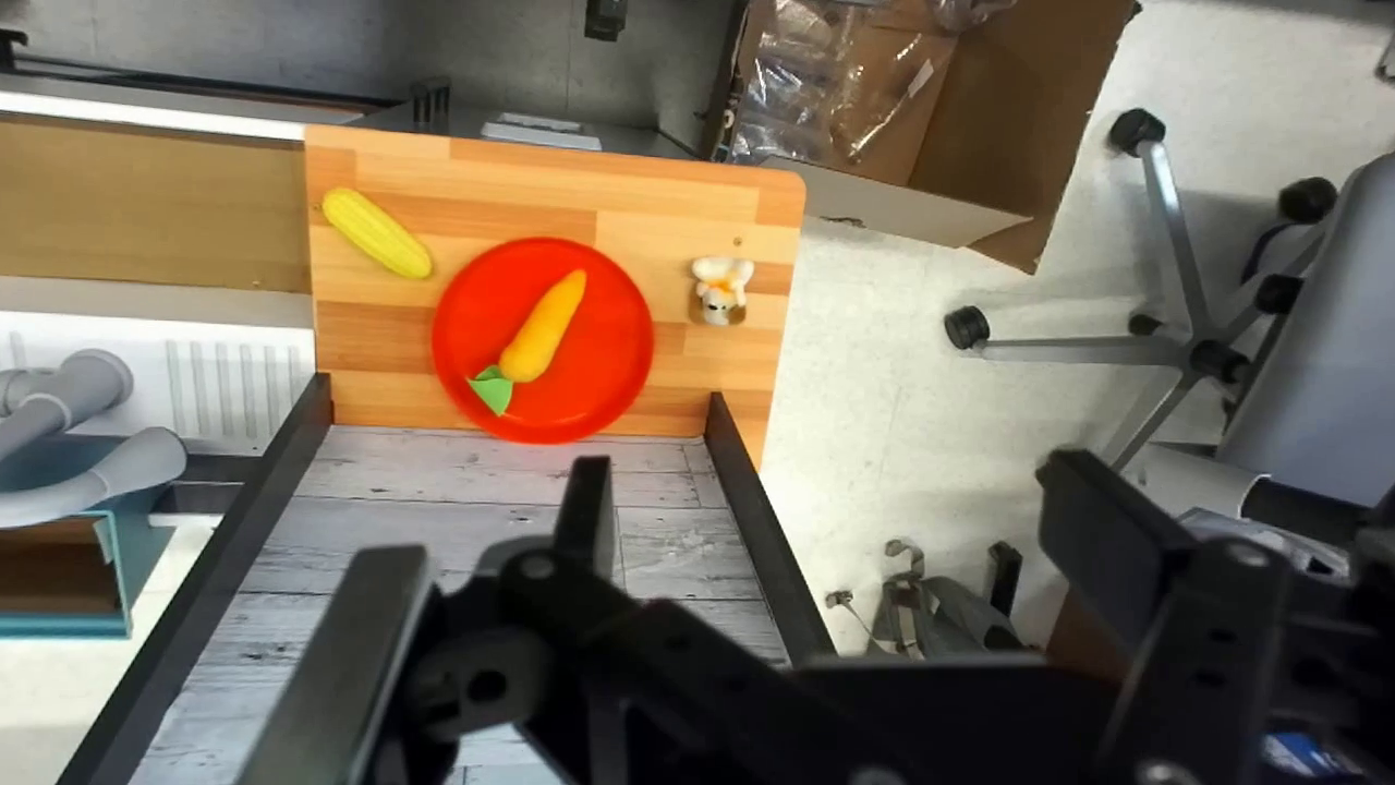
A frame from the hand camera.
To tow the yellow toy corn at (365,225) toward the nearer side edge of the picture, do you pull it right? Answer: No
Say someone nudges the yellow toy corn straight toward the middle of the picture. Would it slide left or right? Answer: Right
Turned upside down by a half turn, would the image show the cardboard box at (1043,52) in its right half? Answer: No
